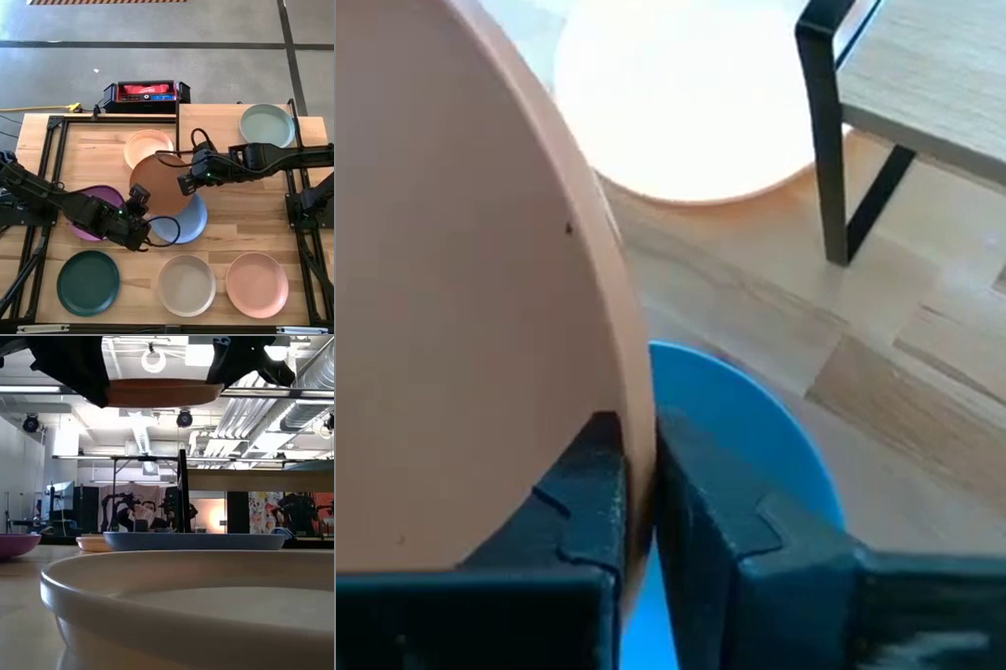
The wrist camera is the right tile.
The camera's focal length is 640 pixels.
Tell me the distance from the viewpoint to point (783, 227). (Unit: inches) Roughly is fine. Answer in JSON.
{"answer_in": 14}
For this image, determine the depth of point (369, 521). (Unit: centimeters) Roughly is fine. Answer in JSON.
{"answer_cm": 16}
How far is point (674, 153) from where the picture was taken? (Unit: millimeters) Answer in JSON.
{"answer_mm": 370}
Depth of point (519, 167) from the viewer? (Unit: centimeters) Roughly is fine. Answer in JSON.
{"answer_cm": 11}
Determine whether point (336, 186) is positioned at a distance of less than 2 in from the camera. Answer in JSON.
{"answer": false}
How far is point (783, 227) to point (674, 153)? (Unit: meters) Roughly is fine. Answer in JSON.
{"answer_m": 0.08}
